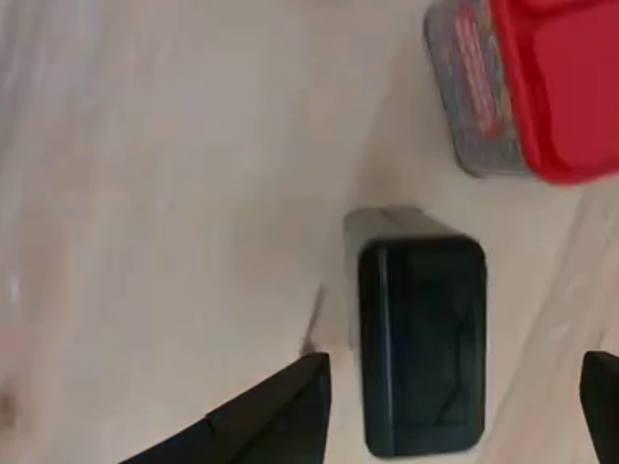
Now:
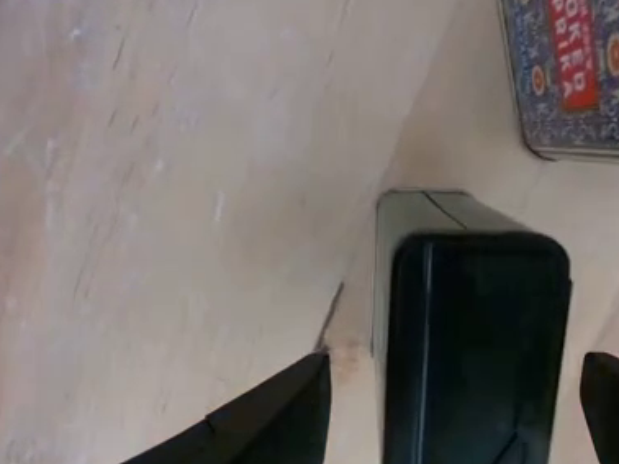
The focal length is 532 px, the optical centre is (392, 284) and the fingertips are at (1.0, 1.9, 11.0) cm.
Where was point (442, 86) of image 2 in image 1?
[390, 123]
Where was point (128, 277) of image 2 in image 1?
[140, 301]
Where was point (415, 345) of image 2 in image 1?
[379, 322]
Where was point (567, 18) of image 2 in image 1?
[474, 75]
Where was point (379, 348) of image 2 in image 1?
[355, 339]
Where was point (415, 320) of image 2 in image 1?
[376, 304]
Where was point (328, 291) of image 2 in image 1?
[309, 297]
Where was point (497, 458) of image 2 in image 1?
[447, 401]
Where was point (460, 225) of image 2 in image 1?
[406, 231]
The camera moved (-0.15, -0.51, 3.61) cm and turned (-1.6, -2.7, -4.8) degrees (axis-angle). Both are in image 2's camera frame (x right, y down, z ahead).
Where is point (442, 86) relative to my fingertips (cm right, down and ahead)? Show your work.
Same point in image 1: (390, 123)
Lens distortion: small
With the camera's turn undone = (390, 123) rotated by (1.6, 2.7, 4.8) degrees = (429, 108)
Disparity in y = 108 - 86 = 22 px
Pixels from centre = 108 - 284 = -176 px
Depth = (focal length * move down - pixels from centre * move ahead) / disparity = (532 * (-0.51) - (-176) * 3.61) / 22 = (-271.32 - (-635.36)) / 22 = 364.04 / 22 = 16.5 cm
Right of the camera = (x - centre x) * depth / focal length = (442 - 392) * 16.5 / 532 = 1.6 cm
Down from the camera = (y - centre y) * depth / focal length = (86 - 284) * 16.5 / 532 = -6.1 cm
From the fingertips = (right, down, depth) - fingertips = (1.6, -6.1, 16.5) - (1.0, 1.9, 11.0) = (0.6, -8.0, 5.5) cm
Between the fingers? no
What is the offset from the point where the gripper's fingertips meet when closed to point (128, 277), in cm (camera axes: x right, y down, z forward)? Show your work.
Same point in image 1: (140, 301)
Lens distortion: small
With the camera's turn undone = (140, 301) rotated by (1.6, 2.7, 4.8) degrees = (170, 266)
Disparity in x = 170 - 128 = 42 px
Pixels from centre = 170 - 392 = -222 px
Depth = (focal length * move right - pixels from centre * move ahead) / disparity = (532 * (-0.15) - (-222) * 3.61) / 42 = (-79.8 - (-801.42)) / 42 = 721.62 / 42 = 17.2 cm
Right of the camera = (x - centre x) * depth / focal length = (128 - 392) * 17.2 / 532 = -8.5 cm
Down from the camera = (y - centre y) * depth / focal length = (277 - 284) * 17.2 / 532 = -0.2 cm
From the fingertips = (right, down, depth) - fingertips = (-8.5, -0.2, 17.2) - (1.0, 1.9, 11.0) = (-9.5, -2.1, 6.2) cm
Between the fingers? no
